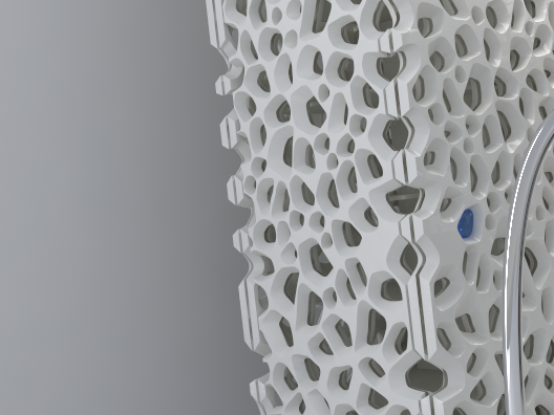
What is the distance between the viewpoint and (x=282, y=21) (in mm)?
4275

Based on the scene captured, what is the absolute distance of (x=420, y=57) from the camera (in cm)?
381

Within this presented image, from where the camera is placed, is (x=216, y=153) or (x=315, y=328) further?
(x=216, y=153)

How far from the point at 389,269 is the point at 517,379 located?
126 cm

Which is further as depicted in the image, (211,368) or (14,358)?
(211,368)

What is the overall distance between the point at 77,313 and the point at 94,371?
340 millimetres

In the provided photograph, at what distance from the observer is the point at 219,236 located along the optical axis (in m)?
5.91

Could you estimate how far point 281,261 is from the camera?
4.43 metres

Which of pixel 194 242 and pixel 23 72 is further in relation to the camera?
pixel 194 242

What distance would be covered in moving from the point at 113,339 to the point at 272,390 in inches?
46.3

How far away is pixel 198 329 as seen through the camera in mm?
5757

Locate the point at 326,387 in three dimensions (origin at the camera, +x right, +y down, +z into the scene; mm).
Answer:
(229, 824, 4267)

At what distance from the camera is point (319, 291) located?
4.25 m

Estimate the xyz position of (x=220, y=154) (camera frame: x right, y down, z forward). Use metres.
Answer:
(-0.35, -0.34, 5.96)

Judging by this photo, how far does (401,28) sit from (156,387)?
2.78m

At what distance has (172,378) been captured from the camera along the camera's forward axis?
18.4ft

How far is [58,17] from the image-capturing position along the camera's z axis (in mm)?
5307

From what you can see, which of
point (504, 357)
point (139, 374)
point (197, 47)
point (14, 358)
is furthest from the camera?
point (197, 47)

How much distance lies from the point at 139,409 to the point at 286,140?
6.54 ft

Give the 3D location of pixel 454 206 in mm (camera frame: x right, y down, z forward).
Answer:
(759, -2, 3927)

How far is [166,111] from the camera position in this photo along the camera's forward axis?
5.72 metres

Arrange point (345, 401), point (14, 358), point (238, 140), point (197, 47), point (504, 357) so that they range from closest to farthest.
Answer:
1. point (504, 357)
2. point (345, 401)
3. point (238, 140)
4. point (14, 358)
5. point (197, 47)

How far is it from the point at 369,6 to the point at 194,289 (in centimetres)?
247
